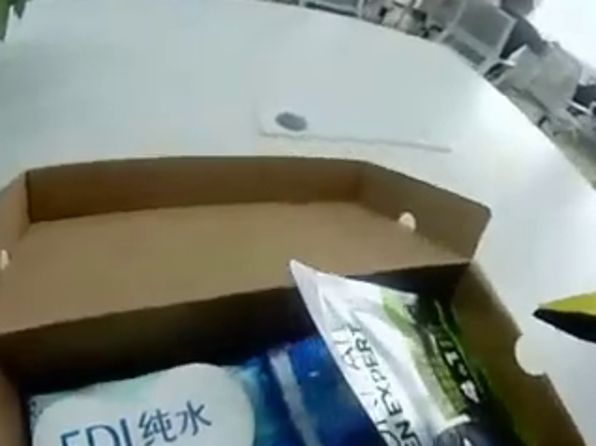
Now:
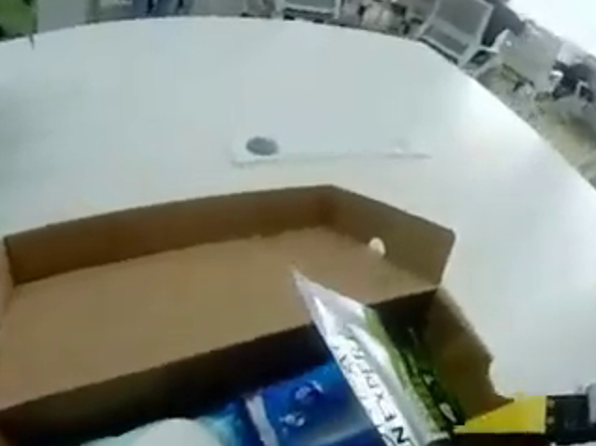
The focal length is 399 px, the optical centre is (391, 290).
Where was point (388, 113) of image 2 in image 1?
[413, 107]
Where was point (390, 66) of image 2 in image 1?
[415, 64]
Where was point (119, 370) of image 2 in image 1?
[144, 302]
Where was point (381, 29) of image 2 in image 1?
[403, 30]
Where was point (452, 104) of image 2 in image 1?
[473, 105]
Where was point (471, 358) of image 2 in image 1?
[498, 334]
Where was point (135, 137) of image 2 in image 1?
[164, 99]
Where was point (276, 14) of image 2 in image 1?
[301, 6]
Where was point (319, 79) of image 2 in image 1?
[347, 68]
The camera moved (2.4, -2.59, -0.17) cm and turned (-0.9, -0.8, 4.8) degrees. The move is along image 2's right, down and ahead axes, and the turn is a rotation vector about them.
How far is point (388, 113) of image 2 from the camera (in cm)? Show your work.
Same point in image 1: (413, 107)
Lens distortion: too large to triangulate
Estimated depth ≈ 61.8 cm
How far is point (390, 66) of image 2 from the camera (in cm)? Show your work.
Same point in image 1: (415, 64)
Lens distortion: too large to triangulate
Estimated depth ≈ 78.7 cm
